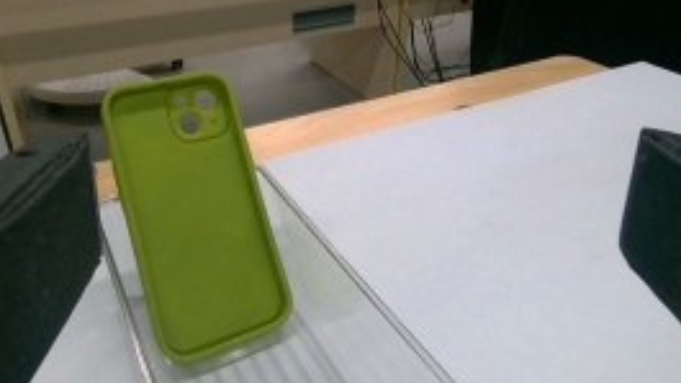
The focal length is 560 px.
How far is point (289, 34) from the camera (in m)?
1.659
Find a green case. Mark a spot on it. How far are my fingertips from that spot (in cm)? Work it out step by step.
Where the fingertips would meet: pixel (347, 155), depth ≈ 11.4 cm
Green case: pixel (212, 276), depth ≈ 31.0 cm
Ahead = object depth - fingertip depth = 31.0 - 11.4 = 19.6 cm
Right of the fingertips ≈ -5.9 cm
Down from the fingertips ≈ 8.0 cm
Distance = sqrt(ahead^2 + right^2 + down^2) = sqrt(19.6^2 + (-5.9)^2 + 8.0^2) = 22.0 cm
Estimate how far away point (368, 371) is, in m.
0.294
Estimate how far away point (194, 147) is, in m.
0.326
